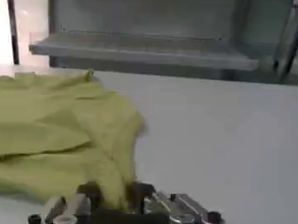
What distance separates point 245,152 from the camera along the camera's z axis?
324mm

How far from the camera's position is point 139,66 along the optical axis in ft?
4.792

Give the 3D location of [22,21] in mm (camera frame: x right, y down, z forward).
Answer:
(-768, -545, 1599)

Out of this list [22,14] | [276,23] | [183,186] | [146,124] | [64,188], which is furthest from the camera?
[22,14]

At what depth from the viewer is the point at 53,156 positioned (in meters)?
0.256

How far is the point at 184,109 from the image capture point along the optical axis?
16.70 inches

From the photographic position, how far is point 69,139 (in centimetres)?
28.9

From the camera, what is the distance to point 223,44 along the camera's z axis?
4.557 ft

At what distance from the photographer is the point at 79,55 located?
108.6cm

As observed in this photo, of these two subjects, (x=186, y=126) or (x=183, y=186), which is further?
(x=186, y=126)

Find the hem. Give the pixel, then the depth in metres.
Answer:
(110, 178), 0.237 metres

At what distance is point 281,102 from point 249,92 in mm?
60

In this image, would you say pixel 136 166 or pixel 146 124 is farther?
pixel 146 124

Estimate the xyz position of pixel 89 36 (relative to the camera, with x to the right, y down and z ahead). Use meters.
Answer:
(-0.285, -0.355, 1.300)

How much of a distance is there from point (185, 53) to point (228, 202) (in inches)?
38.27

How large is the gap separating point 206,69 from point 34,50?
85.5cm

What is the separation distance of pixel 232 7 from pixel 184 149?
1.272 metres

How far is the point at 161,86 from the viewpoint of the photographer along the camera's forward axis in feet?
1.705
